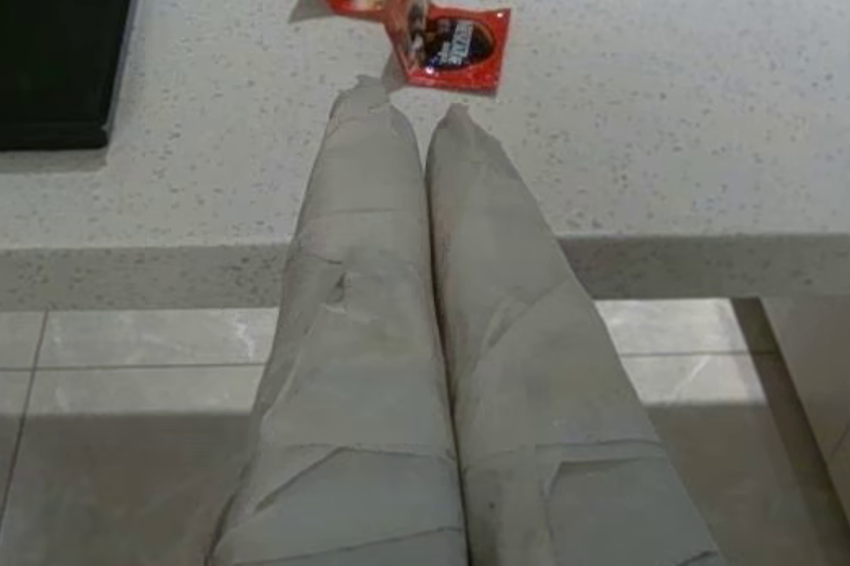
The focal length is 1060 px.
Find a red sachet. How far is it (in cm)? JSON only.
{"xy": [446, 38], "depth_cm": 49.0}
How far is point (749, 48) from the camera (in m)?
0.487
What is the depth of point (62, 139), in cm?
44.0
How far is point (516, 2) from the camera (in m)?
0.516
